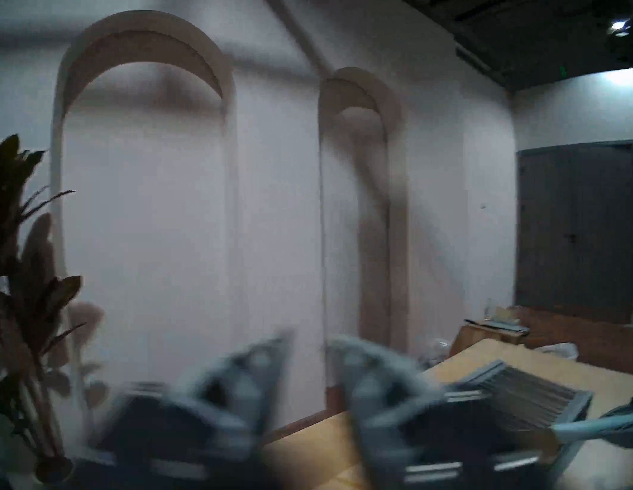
- Could you work out the distance between pixel 326,310 and pixel 53,155?
[1] 3 feet [2] 6 feet
- [2]
- Could you work out the distance between pixel 244,208 and pixel 479,75?
[1] 43 feet [2] 22 feet [3] 12 feet [4] 6 feet
- [3]
- Could you work out the distance between pixel 283,434 and pixel 353,152?
[1] 12 feet [2] 23 feet [3] 6 feet [4] 3 feet
- [3]
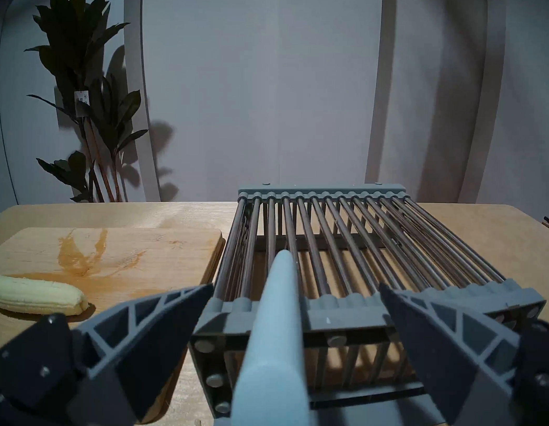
- Could you work out the distance between pixel 160,156 and pixel 200,399?
[1] 5 feet [2] 10 feet
- [1]
- Could you work out the distance between pixel 295,302 and pixel 211,78?
[1] 10 feet [2] 5 feet
- [2]
- Could you work out the distance between pixel 402,414 and pixel 426,33?
[1] 3 feet [2] 11 feet [3] 2 feet [4] 6 feet
- [4]
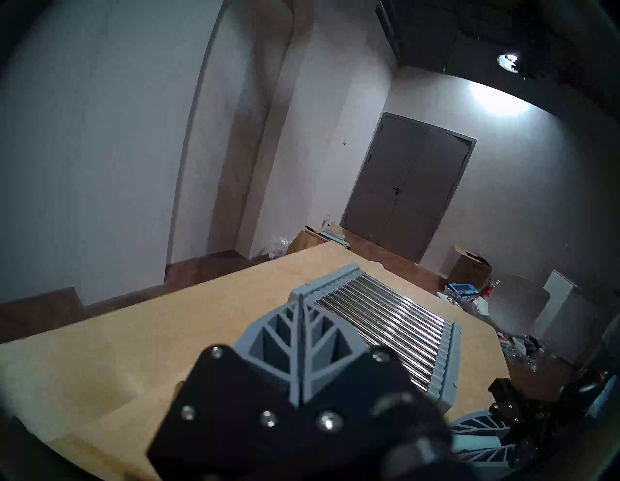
- Could you work out the distance between pixel 225,99 and pixel 187,263?
[1] 4 feet [2] 1 foot [3] 2 feet [4] 7 feet
- [1]
- Could you work out the distance between pixel 522,242 and pixel 450,185?
[1] 5 feet [2] 3 feet
- [1]
- Could you work out the distance between pixel 376,200 and pixel 462,192?
[1] 4 feet [2] 1 foot [3] 3 feet [4] 2 feet
- [1]
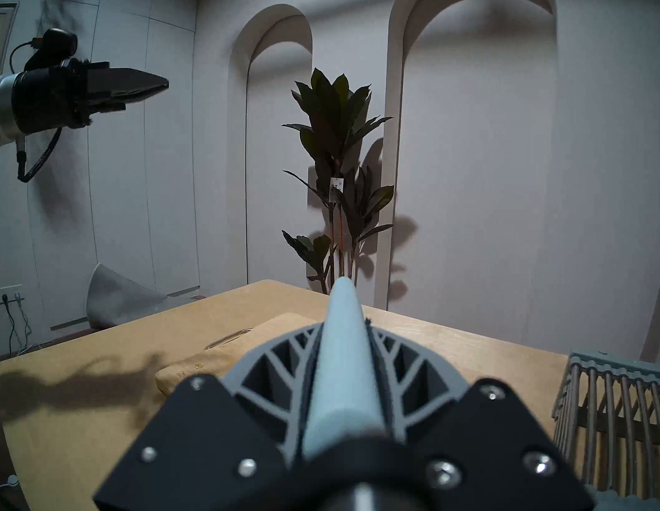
- Could you work out the distance between pixel 225,203 and pixel 436,216?
[1] 9 feet [2] 5 feet
- [2]
- Could you work out the distance between pixel 411,305 and pixel 155,282?
[1] 12 feet [2] 7 feet
- [2]
- Could you work out the distance between pixel 407,242 and pixel 290,342?
[1] 10 feet [2] 18 feet [3] 6 feet
- [3]
